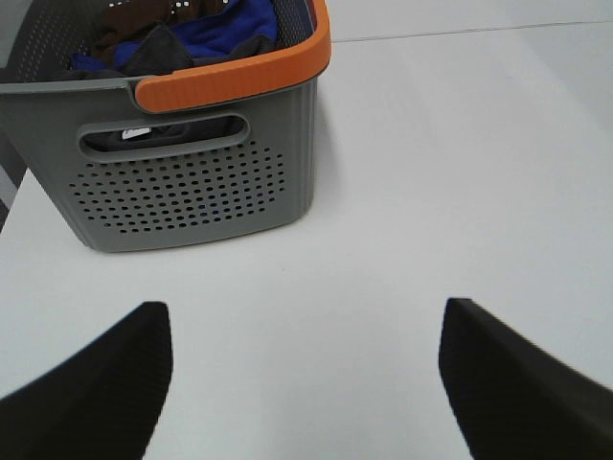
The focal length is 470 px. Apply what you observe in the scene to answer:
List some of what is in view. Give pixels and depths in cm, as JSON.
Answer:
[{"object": "dark towel", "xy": [161, 50], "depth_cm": 47.4}, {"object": "blue cloth", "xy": [231, 23], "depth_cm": 58.3}, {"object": "basket", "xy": [192, 192], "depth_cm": 39.5}]

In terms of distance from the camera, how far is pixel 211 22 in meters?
0.583

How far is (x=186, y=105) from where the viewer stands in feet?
1.043

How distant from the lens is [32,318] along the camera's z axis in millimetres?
410

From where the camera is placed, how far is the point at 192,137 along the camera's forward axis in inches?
14.26

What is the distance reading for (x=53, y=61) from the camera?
1.612ft

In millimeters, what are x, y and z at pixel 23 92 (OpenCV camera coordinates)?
(-176, -73, 299)

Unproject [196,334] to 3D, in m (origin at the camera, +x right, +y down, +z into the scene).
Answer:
(-0.090, 0.105, 0.396)

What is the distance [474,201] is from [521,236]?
5.6 centimetres

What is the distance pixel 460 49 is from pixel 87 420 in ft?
2.338

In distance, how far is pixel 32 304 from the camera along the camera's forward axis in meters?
0.420

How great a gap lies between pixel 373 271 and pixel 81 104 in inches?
10.72

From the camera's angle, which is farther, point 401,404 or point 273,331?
point 273,331

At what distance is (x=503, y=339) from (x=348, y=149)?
0.462 m

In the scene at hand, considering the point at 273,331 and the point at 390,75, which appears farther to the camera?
the point at 390,75

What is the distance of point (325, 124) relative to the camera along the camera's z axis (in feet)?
1.906

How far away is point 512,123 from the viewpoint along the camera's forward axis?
571 millimetres
